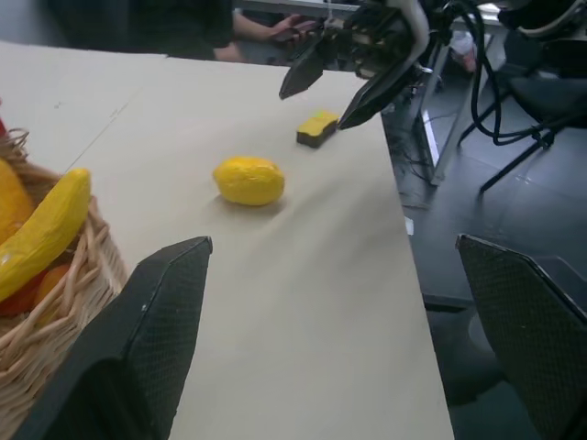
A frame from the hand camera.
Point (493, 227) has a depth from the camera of 54 inches.
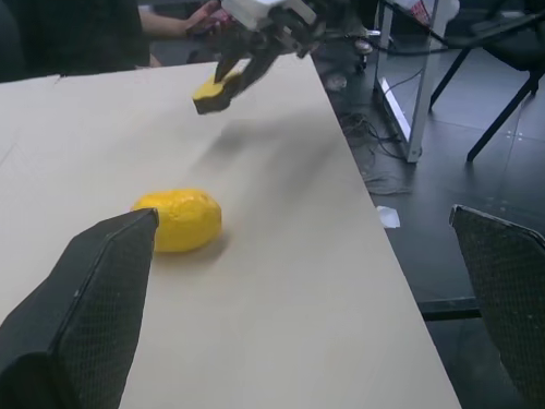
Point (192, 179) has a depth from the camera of 17 inches.
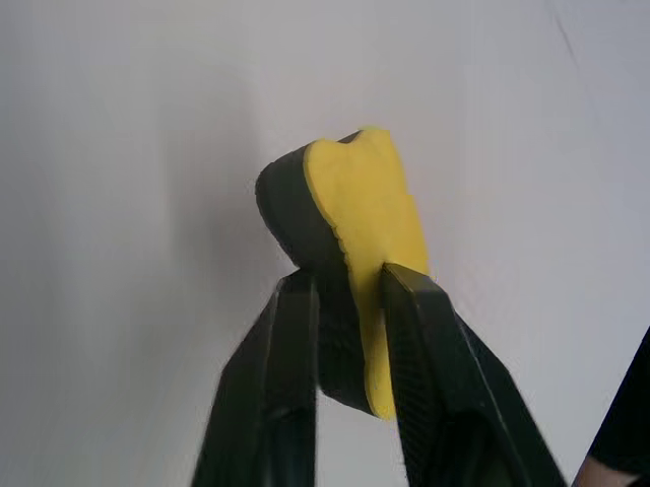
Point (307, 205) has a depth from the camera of 3 inches.
